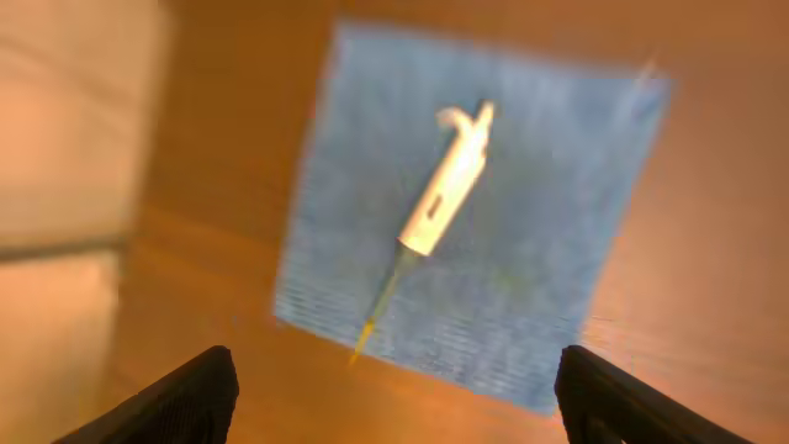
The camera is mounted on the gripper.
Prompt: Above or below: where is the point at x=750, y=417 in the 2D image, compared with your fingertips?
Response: The point at x=750, y=417 appears below the fingertips in the 2D image.

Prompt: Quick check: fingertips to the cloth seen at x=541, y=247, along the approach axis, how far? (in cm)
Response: The cloth seen at x=541, y=247 is 20.1 cm ahead.

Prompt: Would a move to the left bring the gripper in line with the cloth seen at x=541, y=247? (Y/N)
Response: N

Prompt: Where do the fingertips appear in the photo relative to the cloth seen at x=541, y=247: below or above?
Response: The fingertips appear below the cloth seen at x=541, y=247 in the photo.

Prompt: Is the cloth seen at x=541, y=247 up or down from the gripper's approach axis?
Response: Go down.

